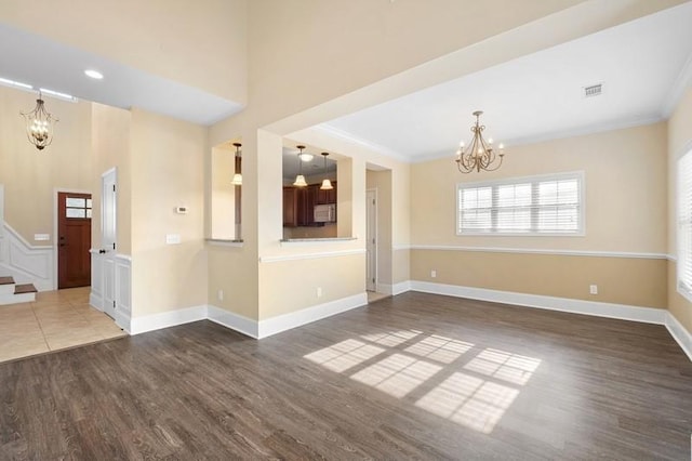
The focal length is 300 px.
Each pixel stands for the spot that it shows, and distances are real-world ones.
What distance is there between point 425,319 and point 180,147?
4213 mm

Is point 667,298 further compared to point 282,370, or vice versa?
point 667,298

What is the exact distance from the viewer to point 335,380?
2604 millimetres

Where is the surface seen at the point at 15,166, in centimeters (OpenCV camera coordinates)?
(-668, -130, 612)

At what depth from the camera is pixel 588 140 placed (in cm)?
467

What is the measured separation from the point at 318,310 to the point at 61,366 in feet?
9.06

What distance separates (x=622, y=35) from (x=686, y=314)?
299 centimetres

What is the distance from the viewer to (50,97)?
259 inches

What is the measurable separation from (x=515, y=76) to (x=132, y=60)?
3.73 m

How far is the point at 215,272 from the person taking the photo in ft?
14.2

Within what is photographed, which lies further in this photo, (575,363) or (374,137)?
(374,137)

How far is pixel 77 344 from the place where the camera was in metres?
3.40

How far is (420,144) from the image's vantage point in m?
5.52

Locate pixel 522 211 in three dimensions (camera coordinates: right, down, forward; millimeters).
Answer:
(3101, -332, 5312)

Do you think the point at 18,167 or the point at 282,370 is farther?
the point at 18,167

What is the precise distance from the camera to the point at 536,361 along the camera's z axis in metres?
2.96

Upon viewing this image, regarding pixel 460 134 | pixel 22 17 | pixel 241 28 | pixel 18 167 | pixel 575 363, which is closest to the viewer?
pixel 22 17

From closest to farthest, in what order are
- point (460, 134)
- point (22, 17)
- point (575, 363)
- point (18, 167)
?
point (22, 17) → point (575, 363) → point (460, 134) → point (18, 167)

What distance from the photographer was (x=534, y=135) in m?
5.06

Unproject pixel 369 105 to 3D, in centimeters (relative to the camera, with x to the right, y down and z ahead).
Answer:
(23, -121, 294)

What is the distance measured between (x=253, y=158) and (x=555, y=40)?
3070mm

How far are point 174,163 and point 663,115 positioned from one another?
6.60m

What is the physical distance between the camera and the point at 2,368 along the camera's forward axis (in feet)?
9.20
